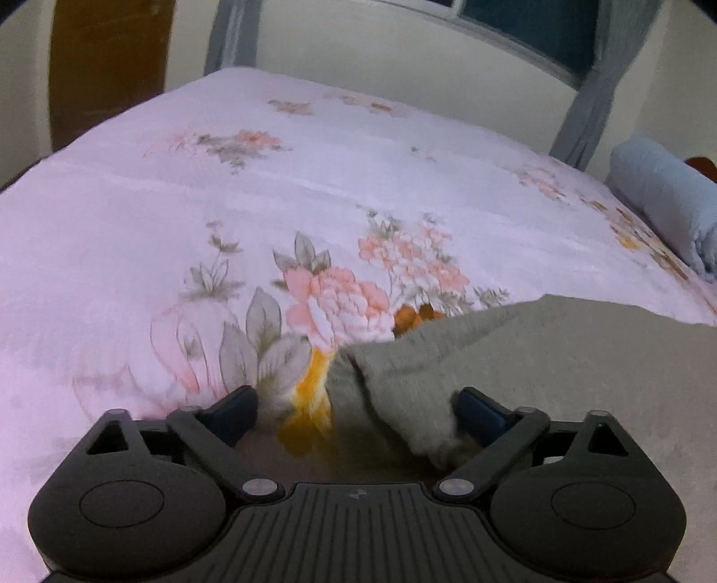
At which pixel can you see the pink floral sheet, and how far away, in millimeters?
(179, 224), 201 millimeters

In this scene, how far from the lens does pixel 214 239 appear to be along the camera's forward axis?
7.83 inches

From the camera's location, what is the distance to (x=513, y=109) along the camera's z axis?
1299 millimetres

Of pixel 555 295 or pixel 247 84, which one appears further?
pixel 247 84

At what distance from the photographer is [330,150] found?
36.6 cm

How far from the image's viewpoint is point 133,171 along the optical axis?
23.6cm

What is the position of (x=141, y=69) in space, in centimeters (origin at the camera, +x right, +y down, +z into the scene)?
(-101.0, -111.8, 99.6)

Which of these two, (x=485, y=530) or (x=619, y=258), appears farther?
(x=619, y=258)

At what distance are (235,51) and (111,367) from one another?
137.2cm

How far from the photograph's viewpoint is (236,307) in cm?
16.6

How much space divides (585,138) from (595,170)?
21.4cm

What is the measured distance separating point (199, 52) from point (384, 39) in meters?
0.810

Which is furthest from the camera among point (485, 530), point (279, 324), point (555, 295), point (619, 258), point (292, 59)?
point (292, 59)

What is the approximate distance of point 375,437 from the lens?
0.133 meters

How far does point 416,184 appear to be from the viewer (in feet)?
1.136

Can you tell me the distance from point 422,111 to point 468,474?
997mm

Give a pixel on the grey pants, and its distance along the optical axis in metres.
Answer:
[560, 359], 0.176 metres

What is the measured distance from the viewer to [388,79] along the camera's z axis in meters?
1.205

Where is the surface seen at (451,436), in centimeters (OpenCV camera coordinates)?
(3.6, 5.0, 12.4)
